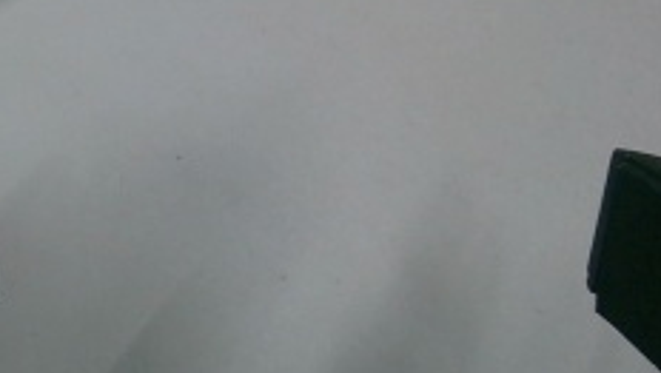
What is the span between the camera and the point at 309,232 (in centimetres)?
14.9

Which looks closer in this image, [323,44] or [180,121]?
[180,121]

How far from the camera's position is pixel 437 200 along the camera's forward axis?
0.526ft

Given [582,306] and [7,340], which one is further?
[582,306]

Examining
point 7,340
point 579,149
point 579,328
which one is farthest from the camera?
point 579,149

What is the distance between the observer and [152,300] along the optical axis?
0.133 meters

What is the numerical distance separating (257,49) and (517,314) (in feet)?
0.315

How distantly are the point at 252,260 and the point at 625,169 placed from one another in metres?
0.082

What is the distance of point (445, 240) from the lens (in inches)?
6.10

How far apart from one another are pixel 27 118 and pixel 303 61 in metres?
0.078

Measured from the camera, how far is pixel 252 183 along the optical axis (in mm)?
153

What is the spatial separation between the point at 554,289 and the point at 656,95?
0.258 feet

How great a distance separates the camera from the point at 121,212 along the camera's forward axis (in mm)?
142

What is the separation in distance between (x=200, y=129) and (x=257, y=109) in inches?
0.66

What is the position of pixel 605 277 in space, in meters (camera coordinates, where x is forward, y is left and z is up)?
(0.089, -0.035, -0.012)

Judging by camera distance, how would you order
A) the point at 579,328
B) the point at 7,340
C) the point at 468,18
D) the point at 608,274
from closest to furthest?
the point at 608,274 < the point at 7,340 < the point at 579,328 < the point at 468,18

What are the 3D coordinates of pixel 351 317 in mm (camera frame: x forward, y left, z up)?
(140, -4, -28)

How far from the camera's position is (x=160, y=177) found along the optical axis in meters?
0.149

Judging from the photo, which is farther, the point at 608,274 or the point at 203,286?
the point at 203,286

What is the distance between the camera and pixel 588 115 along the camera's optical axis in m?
0.186

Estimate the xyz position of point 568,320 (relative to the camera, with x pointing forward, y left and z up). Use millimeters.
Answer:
(150, -52, -29)

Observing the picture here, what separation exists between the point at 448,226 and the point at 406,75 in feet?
0.160

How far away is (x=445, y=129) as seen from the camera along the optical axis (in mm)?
173
